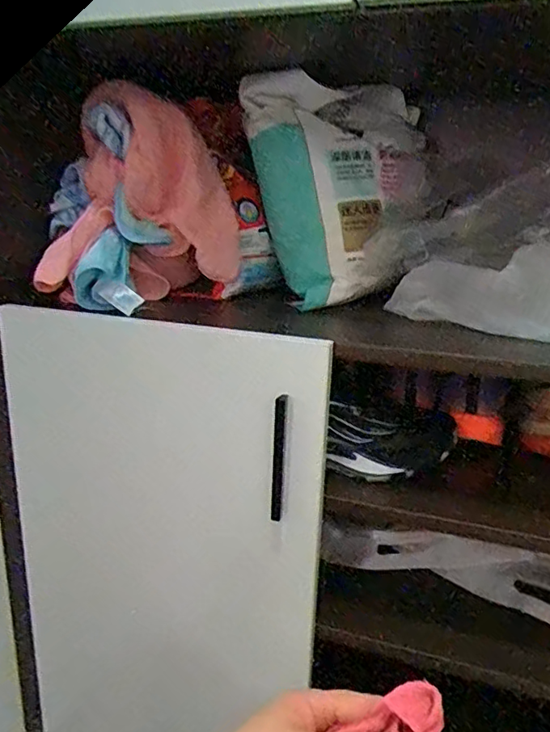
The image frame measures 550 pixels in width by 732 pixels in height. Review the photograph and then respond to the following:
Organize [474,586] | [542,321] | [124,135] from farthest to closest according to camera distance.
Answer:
1. [474,586]
2. [124,135]
3. [542,321]

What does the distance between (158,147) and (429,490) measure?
1.872 feet

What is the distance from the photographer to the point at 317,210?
29.11 inches

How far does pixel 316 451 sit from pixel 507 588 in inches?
13.96

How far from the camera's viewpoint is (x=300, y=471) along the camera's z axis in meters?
0.636

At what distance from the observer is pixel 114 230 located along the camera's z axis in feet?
2.325

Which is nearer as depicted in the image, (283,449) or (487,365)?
(283,449)

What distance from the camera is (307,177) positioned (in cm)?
74.2

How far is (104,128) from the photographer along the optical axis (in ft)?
2.220

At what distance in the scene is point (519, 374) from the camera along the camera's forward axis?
0.741 meters

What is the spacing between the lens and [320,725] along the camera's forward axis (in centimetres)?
35.4

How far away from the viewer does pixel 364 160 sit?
751 millimetres

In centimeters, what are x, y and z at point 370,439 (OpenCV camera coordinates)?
(11.8, 9.1, 70.3)

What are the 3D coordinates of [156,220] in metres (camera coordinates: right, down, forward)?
(-0.159, -0.196, 0.763)

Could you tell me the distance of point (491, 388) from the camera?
745 mm

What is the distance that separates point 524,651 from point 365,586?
214 mm

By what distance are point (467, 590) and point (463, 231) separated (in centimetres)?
48.1

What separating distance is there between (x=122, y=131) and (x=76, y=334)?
0.858 ft

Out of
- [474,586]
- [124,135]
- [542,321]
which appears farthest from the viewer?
[474,586]

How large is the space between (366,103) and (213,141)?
0.212m

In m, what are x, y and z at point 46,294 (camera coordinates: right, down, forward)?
(-0.326, -0.102, 0.811)

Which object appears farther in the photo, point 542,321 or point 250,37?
point 250,37

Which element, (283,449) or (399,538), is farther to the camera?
(399,538)
